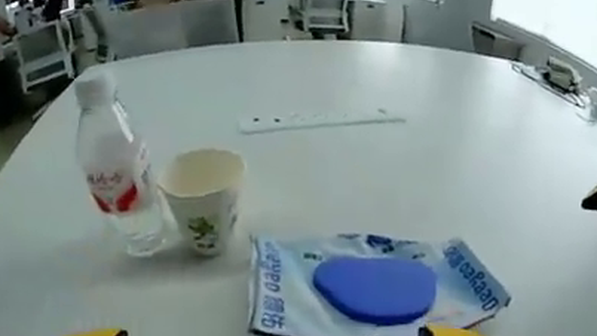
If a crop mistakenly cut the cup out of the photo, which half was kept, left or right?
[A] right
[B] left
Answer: [A] right
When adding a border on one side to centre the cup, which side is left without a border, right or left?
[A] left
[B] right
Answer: [B] right
